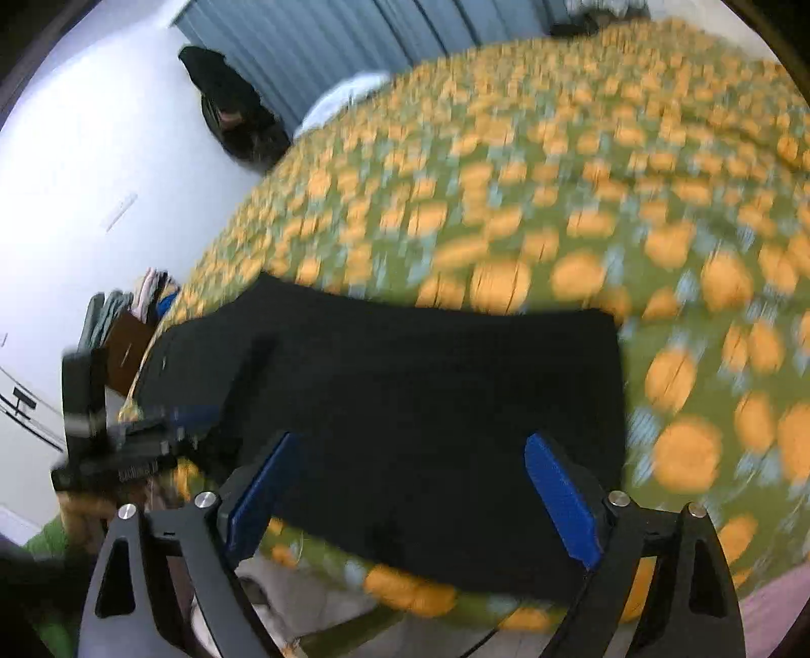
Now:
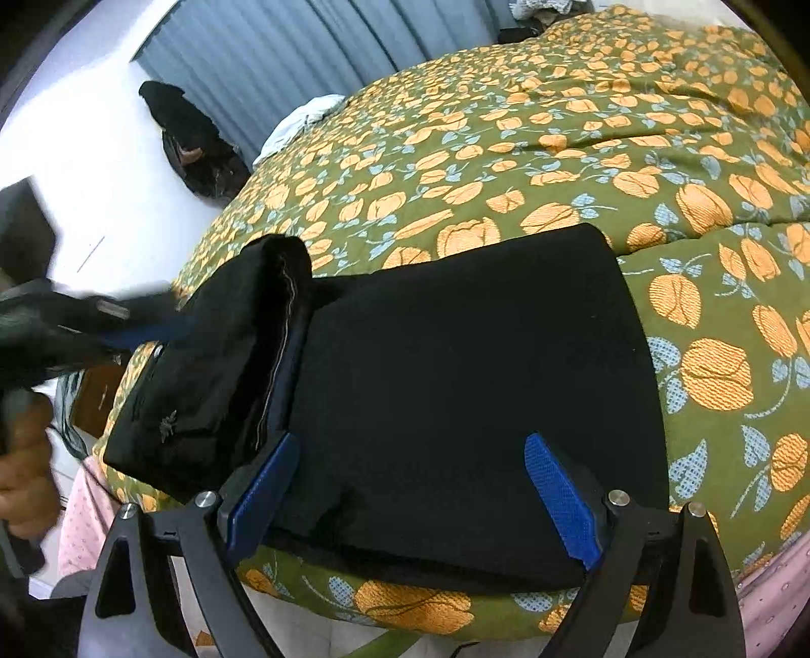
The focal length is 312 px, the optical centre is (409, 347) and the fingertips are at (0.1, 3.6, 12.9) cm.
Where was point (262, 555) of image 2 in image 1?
[288, 534]
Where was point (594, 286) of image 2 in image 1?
[592, 375]
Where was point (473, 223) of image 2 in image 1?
[507, 266]
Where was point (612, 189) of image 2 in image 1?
[642, 252]
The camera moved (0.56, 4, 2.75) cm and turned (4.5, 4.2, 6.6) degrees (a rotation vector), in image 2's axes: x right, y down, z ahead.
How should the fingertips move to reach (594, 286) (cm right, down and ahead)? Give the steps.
Match in image 1: (592, 375)
Lens distortion: too large to triangulate
Depth ≈ 12.7 cm
Right of the camera ≈ 8.7 cm
Down from the camera ≈ -2.9 cm
Offset = (right, down, depth) - fingertips = (8.7, -2.9, 12.7) - (0.1, 3.6, 12.9) = (8.6, -6.5, -0.2) cm
If I closed now, would that point be between the fingertips? no
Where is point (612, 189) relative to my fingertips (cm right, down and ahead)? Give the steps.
Match in image 1: (642, 252)
Lens distortion: too large to triangulate
Depth ≈ 17.1 cm
Right of the camera ≈ 14.9 cm
Down from the camera ≈ -11.6 cm
Offset = (right, down, depth) - fingertips = (14.9, -11.6, 17.1) - (0.1, 3.6, 12.9) = (14.8, -15.2, 4.2) cm
If I closed now, would that point be between the fingertips? no
